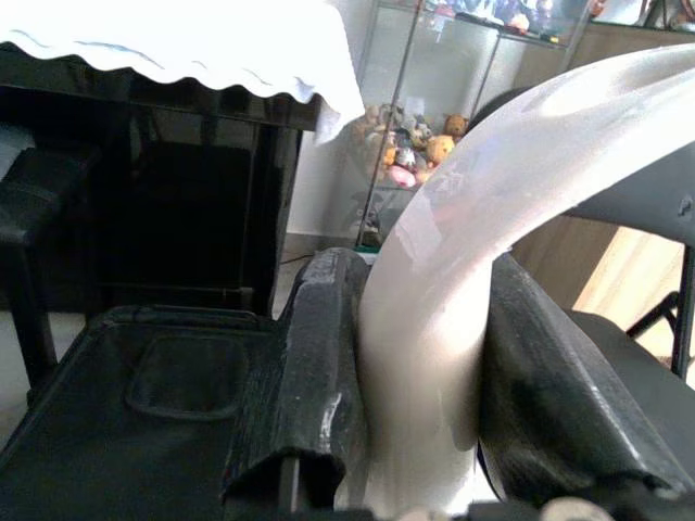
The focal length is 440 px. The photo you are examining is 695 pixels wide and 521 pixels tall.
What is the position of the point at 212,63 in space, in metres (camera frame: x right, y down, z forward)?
(-0.168, -0.241, 0.544)

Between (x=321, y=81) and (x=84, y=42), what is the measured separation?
0.281 metres

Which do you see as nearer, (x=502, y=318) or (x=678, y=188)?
(x=502, y=318)

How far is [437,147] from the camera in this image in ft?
3.713

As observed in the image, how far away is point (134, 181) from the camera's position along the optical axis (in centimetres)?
89.4

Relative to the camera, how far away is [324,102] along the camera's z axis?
1.890ft

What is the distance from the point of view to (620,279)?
1.055 metres

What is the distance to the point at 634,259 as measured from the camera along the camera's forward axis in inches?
40.80

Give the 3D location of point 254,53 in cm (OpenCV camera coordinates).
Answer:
(-11.6, -25.7, 55.2)

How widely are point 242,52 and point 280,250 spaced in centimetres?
41.7

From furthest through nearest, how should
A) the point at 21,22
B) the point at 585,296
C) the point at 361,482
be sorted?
the point at 585,296 → the point at 21,22 → the point at 361,482

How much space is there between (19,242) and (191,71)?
1.045 feet

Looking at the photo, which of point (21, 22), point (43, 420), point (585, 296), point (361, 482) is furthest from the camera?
point (585, 296)

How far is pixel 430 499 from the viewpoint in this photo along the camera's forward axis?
0.069 meters

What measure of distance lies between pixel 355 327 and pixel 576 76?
5.0cm

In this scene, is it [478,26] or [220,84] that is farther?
[478,26]

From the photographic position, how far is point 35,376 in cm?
74.0

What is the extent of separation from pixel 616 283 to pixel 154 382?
3.432 feet

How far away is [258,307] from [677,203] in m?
0.770

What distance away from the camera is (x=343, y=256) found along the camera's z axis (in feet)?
0.262

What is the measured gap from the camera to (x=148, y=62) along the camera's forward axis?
52.7cm

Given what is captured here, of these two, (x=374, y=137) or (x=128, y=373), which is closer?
(x=128, y=373)

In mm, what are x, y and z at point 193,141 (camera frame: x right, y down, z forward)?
(-306, -229, 871)
